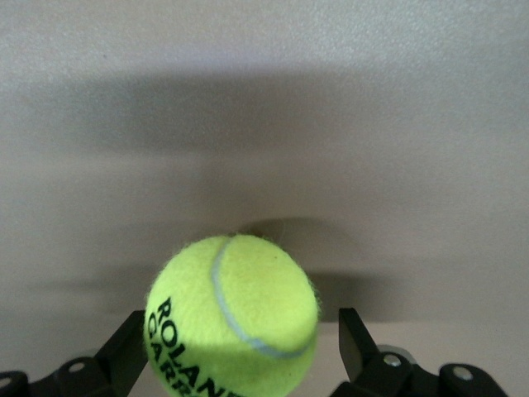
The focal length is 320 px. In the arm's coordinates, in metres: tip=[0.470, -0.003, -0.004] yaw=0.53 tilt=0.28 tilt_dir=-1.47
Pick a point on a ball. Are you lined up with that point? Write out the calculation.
Ball: at (232, 312)
Where the gripper would land: (245, 315)
Offset right in the image ≈ 0.006 m, ignoring height (the point only appears left of the landing spot because of the viewpoint)
Offset up in the image ≈ 0.043 m
Image right, in the arm's axes = (cos(yaw), sin(yaw)) = (cos(0.53), sin(0.53)) = (0.863, 0.506)
Image up, in the arm's axes = (-sin(yaw), cos(yaw)) = (-0.506, 0.863)
Move = offset right × image right + offset up × image up = 0.006 × (0.863, 0.506) + 0.043 × (-0.506, 0.863) = (-0.017, 0.040) m
Target = tip + move = (0.470, -0.003) + (-0.017, 0.040) = (0.453, 0.037) m
Length of the move = √((-0.017)² + 0.040²) = 0.043 m
Lined up (within 0.02 m)? 0.043 ≥ 0.02, so no
